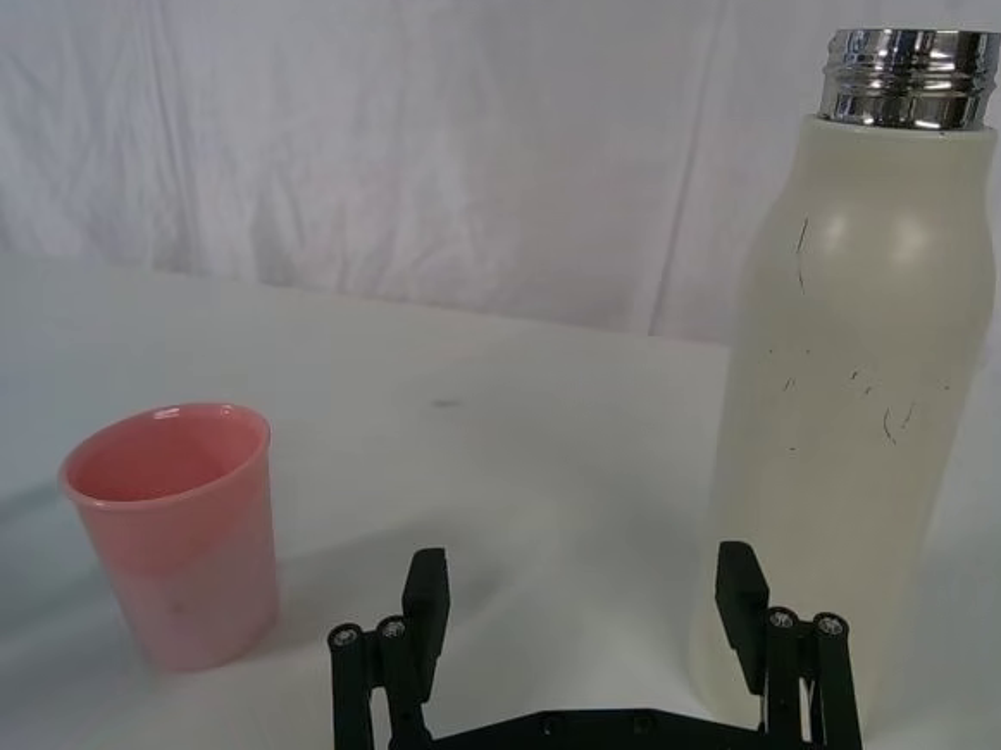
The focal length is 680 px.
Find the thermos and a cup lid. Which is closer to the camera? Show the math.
Thermos: at (858, 371), depth ≈ 17.4 cm
Cup lid: at (174, 531), depth ≈ 22.3 cm
Compare the depths: 17.4 < 22.3
Closer to the camera: thermos
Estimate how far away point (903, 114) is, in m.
0.163
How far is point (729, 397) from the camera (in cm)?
21.3
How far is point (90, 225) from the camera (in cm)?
77.0
